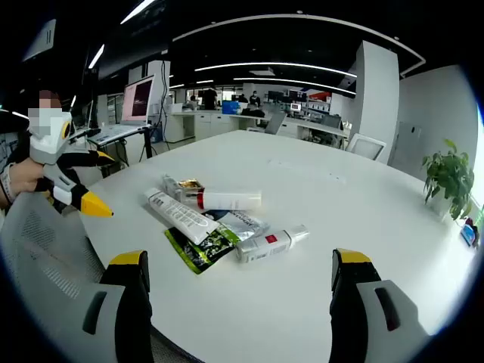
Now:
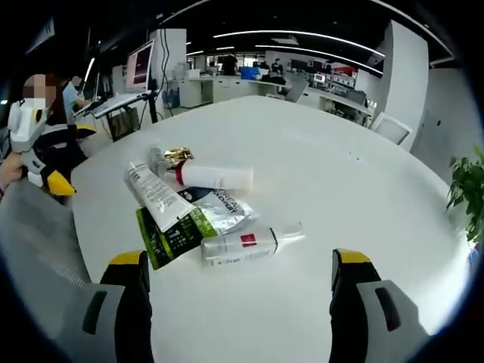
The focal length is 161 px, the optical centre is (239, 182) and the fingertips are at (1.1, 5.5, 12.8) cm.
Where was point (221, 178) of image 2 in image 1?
[236, 200]
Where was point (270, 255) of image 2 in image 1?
[286, 249]
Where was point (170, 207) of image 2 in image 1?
[199, 225]
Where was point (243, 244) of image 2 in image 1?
[268, 242]
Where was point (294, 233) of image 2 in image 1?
[301, 232]
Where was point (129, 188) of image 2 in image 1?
[150, 212]
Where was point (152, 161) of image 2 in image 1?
[169, 189]
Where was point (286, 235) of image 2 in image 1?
[296, 234]
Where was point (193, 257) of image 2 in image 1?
[229, 258]
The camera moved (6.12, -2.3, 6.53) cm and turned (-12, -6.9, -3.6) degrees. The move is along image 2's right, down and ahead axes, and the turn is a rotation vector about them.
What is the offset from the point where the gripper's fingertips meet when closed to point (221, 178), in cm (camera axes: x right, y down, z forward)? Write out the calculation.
Match in image 1: (236, 200)
Lens distortion: small
With the camera's turn undone = (236, 200) rotated by (12, 6.9, 3.6) degrees = (255, 167)
Disparity in x = 255 − 221 = 34 px
Pixels from centre = 255 − 239 = 16 px
Depth = (focal length × move right − pixels from centre × move ahead) / disparity = (161 × 6.12 − 16 × 6.53) / 34 = (985.32 − 104.48) / 34 = 880.84 / 34 = 25.9 cm
Right of the camera = (x − centre x) × depth / focal length = (221 − 239) × 25.9 / 161 = -2.9 cm
Down from the camera = (y − centre y) × depth / focal length = (178 − 182) × 25.9 / 161 = -0.6 cm
From the fingertips = (right, down, depth) − fingertips = (-2.9, -0.6, 25.9) − (1.1, 5.5, 12.8) = (-4.0, -6.1, 13.1) cm
Between the fingers? no
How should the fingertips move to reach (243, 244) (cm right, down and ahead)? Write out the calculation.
Match in image 1: (268, 242)
Lens distortion: small
With the camera's turn undone = (268, 242) rotated by (12, 6.9, 3.6) degrees = (284, 209)
Disparity in x = 284 − 243 = 41 px
Pixels from centre = 284 − 239 = 45 px
Depth = (focal length × move right − pixels from centre × move ahead) / disparity = (161 × 6.12 − 45 × 6.53) / 41 = (985.32 − 293.85) / 41 = 691.47 / 41 = 16.9 cm
Right of the camera ≈ 0.4 cm
Down from the camera ≈ 7.0 cm
From the fingertips = (right, down, depth) − fingertips = (0.4, 7.0, 16.9) − (1.1, 5.5, 12.8) = (-0.7, 1.5, 4.1) cm
Between the fingers? no
